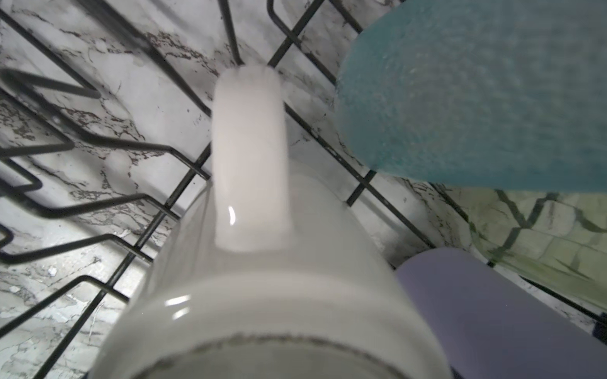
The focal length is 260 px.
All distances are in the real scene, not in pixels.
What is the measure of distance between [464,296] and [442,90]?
102mm

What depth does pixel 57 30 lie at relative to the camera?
0.114m

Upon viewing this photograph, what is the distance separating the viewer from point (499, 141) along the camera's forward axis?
7.5cm

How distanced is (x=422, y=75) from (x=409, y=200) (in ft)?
0.372

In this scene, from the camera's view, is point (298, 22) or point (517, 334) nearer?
point (517, 334)

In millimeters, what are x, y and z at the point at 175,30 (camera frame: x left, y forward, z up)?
(68, 130, 79)

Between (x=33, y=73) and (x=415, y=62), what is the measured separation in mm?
175

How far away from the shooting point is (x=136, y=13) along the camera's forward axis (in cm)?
12.3

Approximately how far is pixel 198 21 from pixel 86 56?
0.197 ft

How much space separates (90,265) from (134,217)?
0.127ft

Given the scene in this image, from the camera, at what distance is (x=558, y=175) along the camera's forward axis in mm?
72

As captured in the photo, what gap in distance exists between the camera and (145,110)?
0.132 meters

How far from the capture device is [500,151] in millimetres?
77

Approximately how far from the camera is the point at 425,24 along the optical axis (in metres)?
0.089

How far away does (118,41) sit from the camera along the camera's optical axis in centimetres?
12.3

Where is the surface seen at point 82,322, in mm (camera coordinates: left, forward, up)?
(122, 127, -68)

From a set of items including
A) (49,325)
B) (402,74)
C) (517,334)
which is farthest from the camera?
(49,325)

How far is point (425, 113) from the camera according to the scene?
9.0cm

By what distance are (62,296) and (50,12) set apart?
0.146 metres

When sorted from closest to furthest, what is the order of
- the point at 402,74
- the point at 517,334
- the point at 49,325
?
the point at 402,74 < the point at 517,334 < the point at 49,325

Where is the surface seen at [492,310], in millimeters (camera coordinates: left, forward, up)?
(-84, 130, -51)

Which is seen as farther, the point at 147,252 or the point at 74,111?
the point at 147,252

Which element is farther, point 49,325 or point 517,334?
point 49,325
